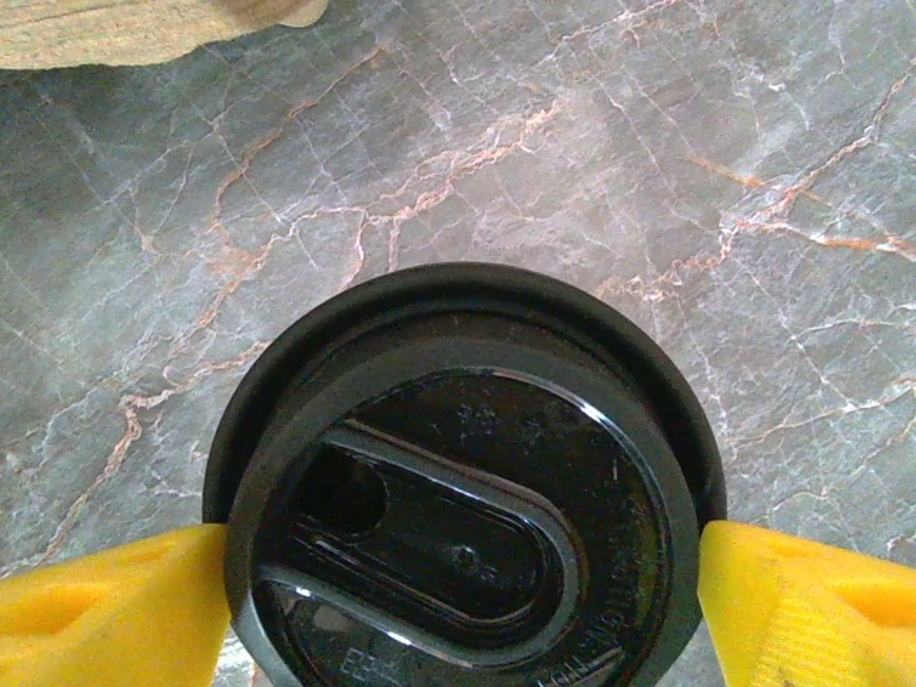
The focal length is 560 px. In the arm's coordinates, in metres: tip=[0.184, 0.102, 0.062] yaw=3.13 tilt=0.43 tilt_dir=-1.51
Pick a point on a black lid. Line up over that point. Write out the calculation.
Black lid: at (465, 471)
Going straight down, the gripper lands at: (466, 549)
Gap right in the picture ≈ 0.001 m
Gap up in the picture ≈ 0.016 m
Picture right, in the arm's axes = (cos(yaw), sin(yaw)) = (cos(3.13), sin(3.13)) = (-1.000, 0.012)
Picture up, in the arm's axes = (-sin(yaw), cos(yaw)) = (-0.012, -1.000)
Move = gap right · picture right + gap up · picture up = 0.001 · (-1.000, 0.012) + 0.016 · (-0.012, -1.000) = (-0.001, -0.016) m
New position = tip + move = (0.184, 0.102) + (-0.001, -0.016) = (0.183, 0.086) m
Length of the move = √((-0.001)² + (-0.016)²) = 0.016 m
Lined up to begin with (within 0.02 m)? 0.016 < 0.02, so yes
